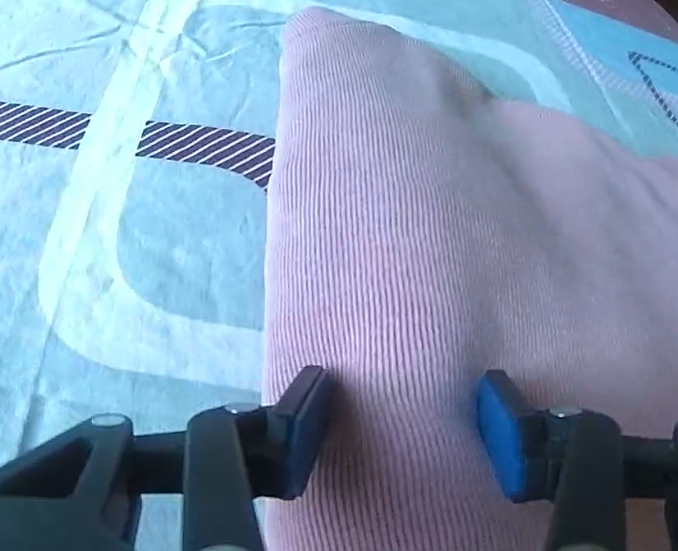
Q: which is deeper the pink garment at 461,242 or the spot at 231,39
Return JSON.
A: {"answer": "spot at 231,39"}
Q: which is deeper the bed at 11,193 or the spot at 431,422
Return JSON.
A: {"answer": "bed at 11,193"}
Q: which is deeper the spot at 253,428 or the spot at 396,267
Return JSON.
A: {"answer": "spot at 396,267"}
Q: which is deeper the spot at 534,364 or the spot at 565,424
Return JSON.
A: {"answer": "spot at 534,364"}
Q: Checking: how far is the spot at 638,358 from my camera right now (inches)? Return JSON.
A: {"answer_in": 8}
